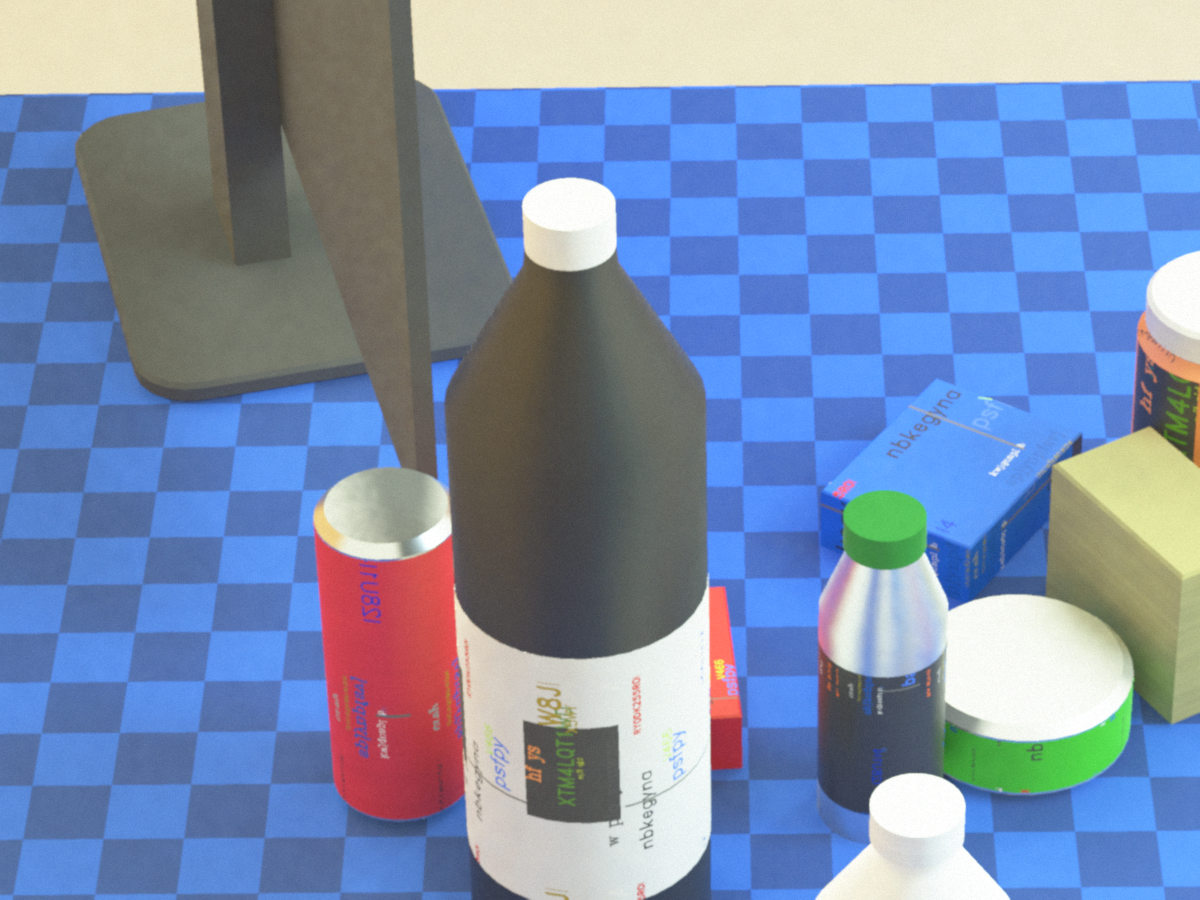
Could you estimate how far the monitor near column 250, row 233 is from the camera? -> 1.93 meters
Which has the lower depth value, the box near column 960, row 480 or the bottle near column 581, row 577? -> the bottle
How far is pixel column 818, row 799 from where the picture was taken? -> 1.65 meters
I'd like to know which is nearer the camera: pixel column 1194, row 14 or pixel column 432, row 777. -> pixel column 432, row 777
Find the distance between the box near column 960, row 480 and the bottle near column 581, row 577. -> 0.34 meters
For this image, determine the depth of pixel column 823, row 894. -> 1.43 meters
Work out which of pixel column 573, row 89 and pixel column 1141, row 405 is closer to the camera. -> pixel column 1141, row 405
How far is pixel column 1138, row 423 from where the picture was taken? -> 1.73 meters
